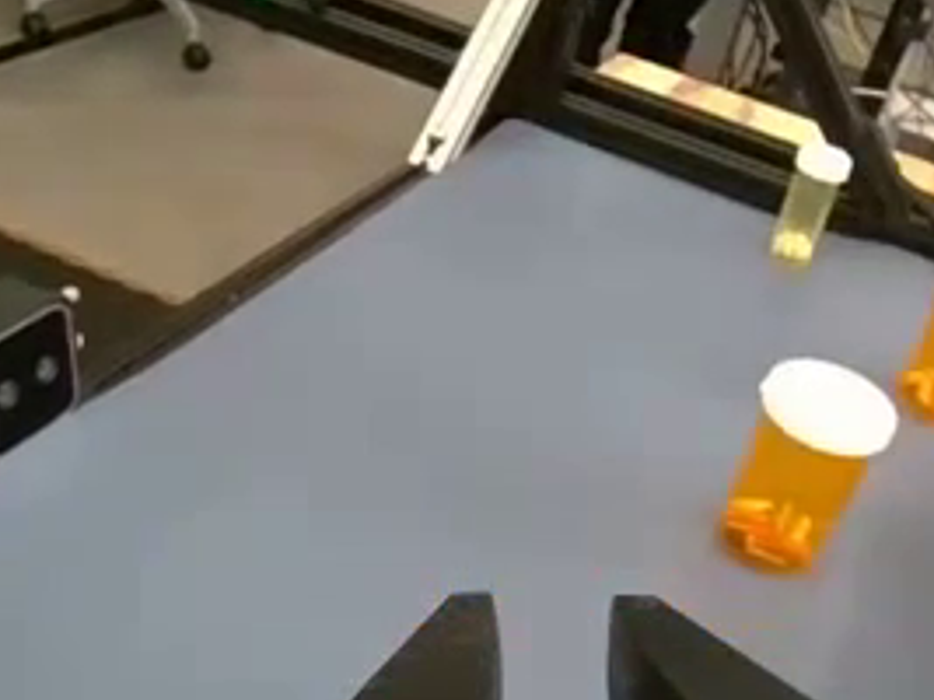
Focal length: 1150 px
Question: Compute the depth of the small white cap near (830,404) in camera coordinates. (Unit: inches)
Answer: 15.0 inches.

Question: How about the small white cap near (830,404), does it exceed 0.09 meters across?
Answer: No.

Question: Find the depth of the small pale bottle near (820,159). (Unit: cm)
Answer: 58.1 centimeters.

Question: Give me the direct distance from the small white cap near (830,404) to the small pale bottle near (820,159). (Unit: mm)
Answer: 248 millimeters.

